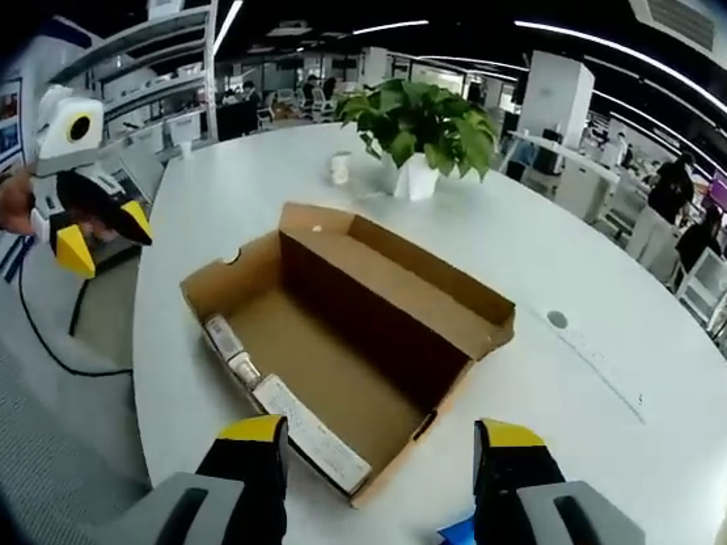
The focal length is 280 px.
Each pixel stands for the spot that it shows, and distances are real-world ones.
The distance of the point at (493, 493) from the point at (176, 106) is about 18.1 feet.
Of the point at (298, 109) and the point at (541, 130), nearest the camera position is the point at (541, 130).
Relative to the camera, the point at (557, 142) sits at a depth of 12.0 feet.
